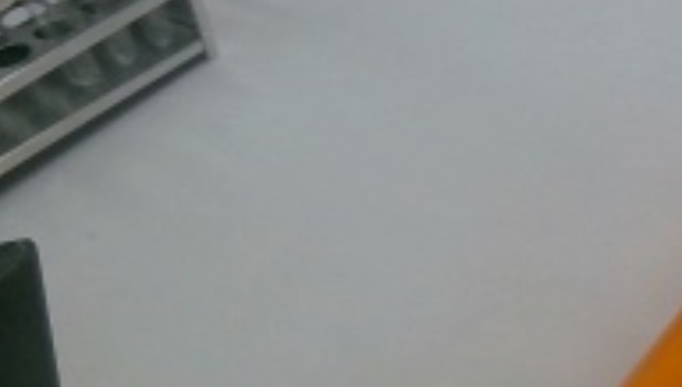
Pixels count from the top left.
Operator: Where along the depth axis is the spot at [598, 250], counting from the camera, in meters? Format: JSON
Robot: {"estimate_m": 0.25}
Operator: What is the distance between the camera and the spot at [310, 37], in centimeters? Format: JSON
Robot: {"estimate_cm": 38}
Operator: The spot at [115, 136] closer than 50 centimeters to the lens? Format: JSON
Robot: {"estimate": true}
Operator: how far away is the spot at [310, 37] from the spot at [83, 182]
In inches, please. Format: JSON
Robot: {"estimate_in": 5}
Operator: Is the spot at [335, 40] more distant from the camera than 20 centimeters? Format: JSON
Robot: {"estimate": true}
